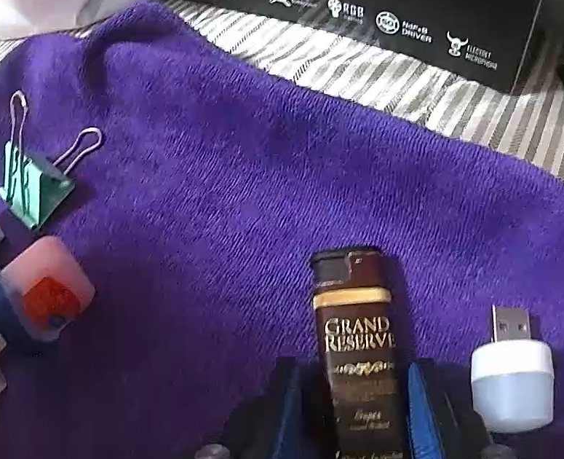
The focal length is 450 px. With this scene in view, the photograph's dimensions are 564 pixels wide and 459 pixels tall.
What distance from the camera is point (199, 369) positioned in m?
0.133

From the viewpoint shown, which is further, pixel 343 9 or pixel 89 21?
pixel 89 21

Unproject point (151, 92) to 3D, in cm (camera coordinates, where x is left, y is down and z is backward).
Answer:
(5.5, -5.6, -17.5)

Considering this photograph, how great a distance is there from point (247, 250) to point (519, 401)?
0.318 ft

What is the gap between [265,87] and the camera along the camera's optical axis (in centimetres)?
14.7

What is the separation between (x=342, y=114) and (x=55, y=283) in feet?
0.342

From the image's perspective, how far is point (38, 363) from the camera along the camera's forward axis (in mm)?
142

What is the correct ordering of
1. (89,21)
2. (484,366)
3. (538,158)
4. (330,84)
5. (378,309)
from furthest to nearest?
(89,21), (330,84), (538,158), (378,309), (484,366)

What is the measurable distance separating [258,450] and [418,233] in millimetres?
85

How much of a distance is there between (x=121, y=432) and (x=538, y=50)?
0.843ft

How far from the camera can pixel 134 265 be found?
0.511 feet

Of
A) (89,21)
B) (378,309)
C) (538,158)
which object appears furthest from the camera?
(89,21)

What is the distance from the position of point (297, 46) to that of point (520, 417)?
0.196 meters

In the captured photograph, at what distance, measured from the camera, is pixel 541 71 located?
19.2cm

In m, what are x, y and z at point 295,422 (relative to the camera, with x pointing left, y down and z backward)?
(-0.002, 0.048, -0.104)

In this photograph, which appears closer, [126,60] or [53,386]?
[53,386]

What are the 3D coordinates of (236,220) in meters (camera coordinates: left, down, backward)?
(0.016, -0.003, -0.158)

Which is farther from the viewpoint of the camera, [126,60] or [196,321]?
[126,60]

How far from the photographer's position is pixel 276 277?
14.4 cm

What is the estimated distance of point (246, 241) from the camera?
6.02 inches

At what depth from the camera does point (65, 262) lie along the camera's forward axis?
0.428ft

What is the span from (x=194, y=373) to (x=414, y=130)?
0.099 m

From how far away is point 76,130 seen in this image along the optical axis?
198 mm
